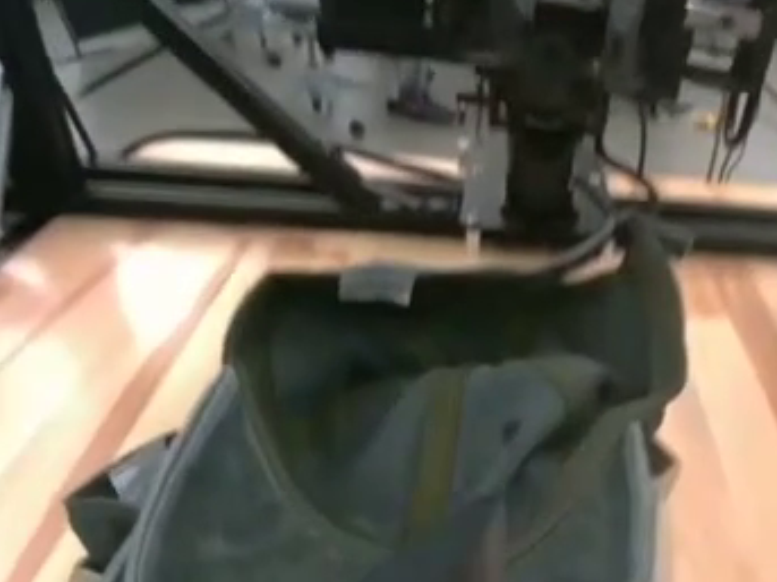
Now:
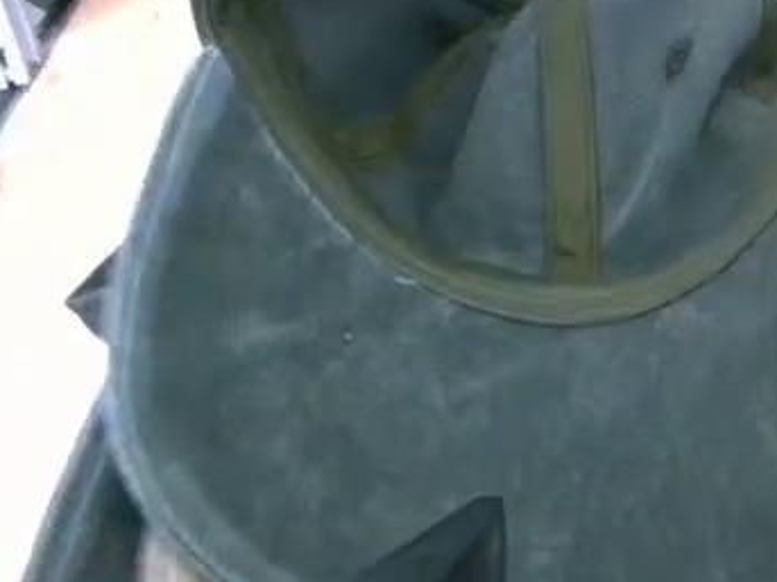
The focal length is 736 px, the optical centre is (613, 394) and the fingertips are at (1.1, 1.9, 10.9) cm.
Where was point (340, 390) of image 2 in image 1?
out of view
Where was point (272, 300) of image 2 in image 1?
[231, 531]
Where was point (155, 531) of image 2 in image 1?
out of view
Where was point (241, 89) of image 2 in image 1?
[240, 395]
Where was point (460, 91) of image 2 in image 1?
[367, 414]
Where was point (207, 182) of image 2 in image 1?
[211, 452]
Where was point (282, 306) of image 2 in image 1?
[236, 536]
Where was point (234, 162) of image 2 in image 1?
[228, 441]
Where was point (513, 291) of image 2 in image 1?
[376, 550]
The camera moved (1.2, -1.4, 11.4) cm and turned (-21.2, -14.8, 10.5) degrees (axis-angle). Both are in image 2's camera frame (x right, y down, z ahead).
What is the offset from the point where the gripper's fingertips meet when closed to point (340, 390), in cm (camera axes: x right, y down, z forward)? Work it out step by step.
In image 1: out of view, so can't triangulate
Estimated depth ≈ 14.8 cm
Right of the camera = (x − centre x) × depth / focal length = (340 − 613) × 14.8 / 736 = -5.5 cm
Down from the camera = (y − centre y) × depth / focal length = (390 − 394) × 14.8 / 736 = -0.1 cm
Offset = (right, down, depth) − fingertips = (-5.5, -0.1, 14.8) − (1.1, 1.9, 10.9) = (-6.6, -2.0, 3.9) cm
If I closed now, would that point be between the fingertips? no
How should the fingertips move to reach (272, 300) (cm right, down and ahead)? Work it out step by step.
In image 1: (231, 531)
Lens distortion: small
With the camera's turn undone = (231, 531) rotated by (21.2, 14.8, -10.5) degrees = (456, 300)
Shift in x = 456 − 272 = 184 px
Pixels from centre = 456 − 613 = -157 px
Depth = (focal length × move right − pixels from centre × move ahead) / shift = (736 × 1.2 − (-157) × 11.4) / 184 = (883.2 − (-1789.8)) / 184 = 2673 / 184 = 14.5 cm
Right of the camera = (x − centre x) × depth / focal length = (272 − 613) × 14.5 / 736 = -6.7 cm
Down from the camera = (y − centre y) × depth / focal length = (300 − 394) × 14.5 / 736 = -1.9 cm
Offset = (right, down, depth) − fingertips = (-6.7, -1.9, 14.5) − (1.1, 1.9, 10.9) = (-7.8, -3.8, 3.6) cm
If I closed now, would that point be between the fingertips? no
